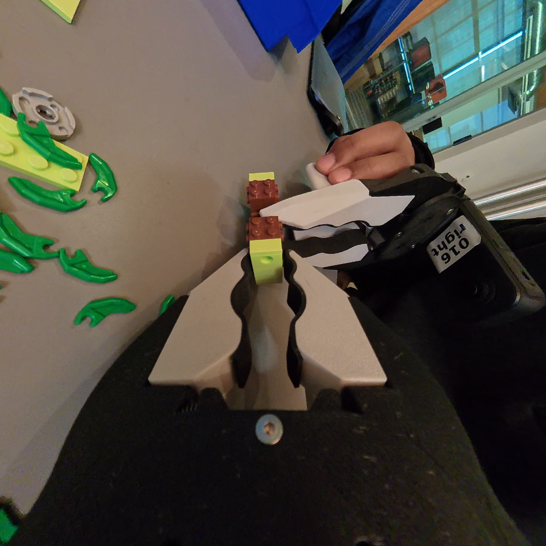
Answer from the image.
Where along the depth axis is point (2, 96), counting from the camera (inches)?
Point (2, 96) sits about 3.0 inches away.
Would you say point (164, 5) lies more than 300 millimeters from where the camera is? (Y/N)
N
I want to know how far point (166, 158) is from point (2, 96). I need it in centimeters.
Roughly 5.8 centimeters in a straight line.
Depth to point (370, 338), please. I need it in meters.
I'd say 0.076 meters.
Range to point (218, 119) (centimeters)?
Looks like 16.2 centimeters.
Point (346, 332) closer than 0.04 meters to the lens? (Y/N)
N
